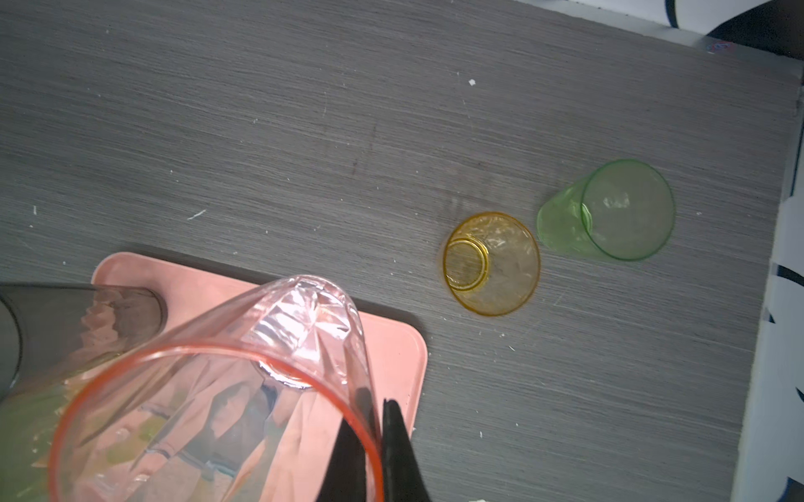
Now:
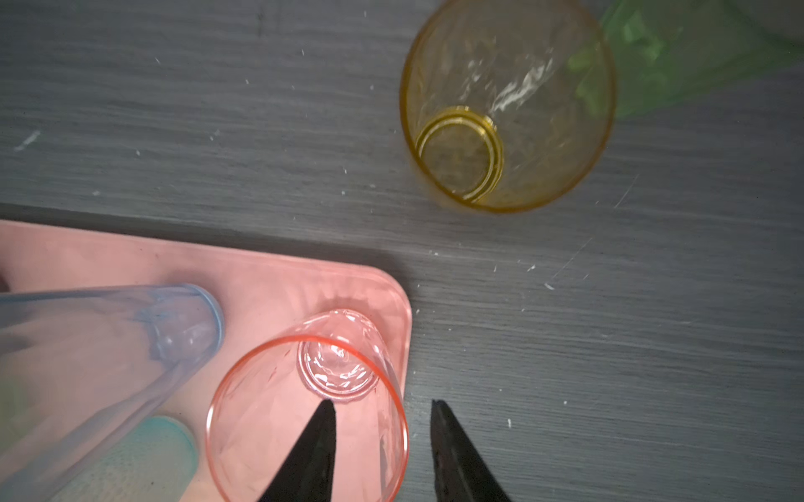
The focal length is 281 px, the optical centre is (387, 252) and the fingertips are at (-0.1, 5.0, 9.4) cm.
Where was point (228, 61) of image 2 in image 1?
[332, 186]
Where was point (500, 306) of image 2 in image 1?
[481, 357]
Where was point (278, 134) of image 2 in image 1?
[356, 233]
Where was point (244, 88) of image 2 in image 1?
[339, 203]
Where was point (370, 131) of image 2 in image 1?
[412, 239]
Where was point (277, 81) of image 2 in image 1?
[360, 202]
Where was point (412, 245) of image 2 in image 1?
[430, 312]
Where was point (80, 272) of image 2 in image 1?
[216, 302]
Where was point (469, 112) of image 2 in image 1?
[474, 239]
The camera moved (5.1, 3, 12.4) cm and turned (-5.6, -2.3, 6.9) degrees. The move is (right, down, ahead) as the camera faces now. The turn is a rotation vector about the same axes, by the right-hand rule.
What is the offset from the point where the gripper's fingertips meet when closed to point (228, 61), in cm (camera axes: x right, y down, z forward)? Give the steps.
Same point in image 1: (332, 186)
Lens distortion: small
Without the rotation = (332, 186) rotated by (5.6, 2.3, -6.9) degrees = (333, 164)
Shift in x = 333 − 228 = 105 px
Pixels from centre = 333 − 387 = -54 px
Depth = (focal length × move right − pixels from centre × move ahead) / shift = (281 × 5.1 − (-54) × 12.4) / 105 = (1433.1 − (-669.6)) / 105 = 2102.7 / 105 = 20.0 cm
Right of the camera ≈ -11.3 cm
Down from the camera ≈ -12.8 cm
From the fingertips = (right, down, depth) − fingertips = (-11.3, -12.8, 20.0) − (-0.1, 5.0, 9.4) = (-11.2, -17.8, 10.6) cm
Would closing now pinch that exact spot? no
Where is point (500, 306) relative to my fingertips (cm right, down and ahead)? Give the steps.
Same point in image 1: (481, 357)
Lens distortion: small, but non-square pixels can throw off triangulation
Estimated depth ≈ 20.2 cm
Right of the camera ≈ 8.1 cm
Down from the camera ≈ 3.6 cm
From the fingertips = (right, down, depth) − fingertips = (8.1, 3.6, 20.2) − (-0.1, 5.0, 9.4) = (8.2, -1.4, 10.8) cm
Would closing now pinch that exact spot? no
